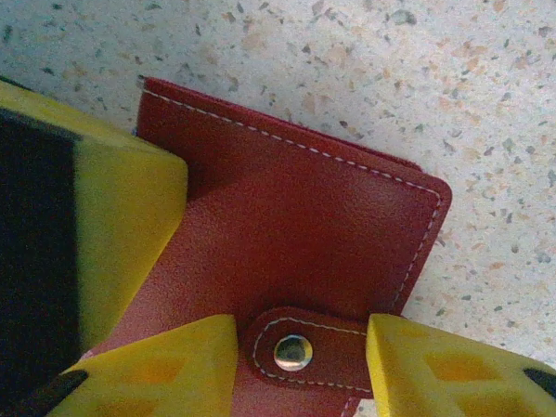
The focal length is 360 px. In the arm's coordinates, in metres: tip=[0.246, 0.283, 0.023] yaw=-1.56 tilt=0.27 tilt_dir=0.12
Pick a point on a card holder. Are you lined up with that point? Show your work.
Card holder: at (304, 217)
Where the gripper would land: (301, 332)
Error right in the image ≈ 0.000 m
Error up in the image ≈ 0.031 m
Image right, in the arm's axes = (cos(yaw), sin(yaw)) = (cos(-1.56), sin(-1.56)) = (0.011, -1.000)
Image up, in the arm's axes = (-sin(yaw), cos(yaw)) = (1.000, 0.011)
Move = error right × image right + error up × image up = 0.000 × (0.011, -1.000) + 0.031 × (1.000, 0.011) = (0.031, 0.000) m
Goal = tip + move = (0.246, 0.283) + (0.031, 0.000) = (0.277, 0.283) m
Distance to move = √(0.031² + 0.000²) = 0.031 m
Lined up (within 0.02 m)? 0.031 ≥ 0.02, so no
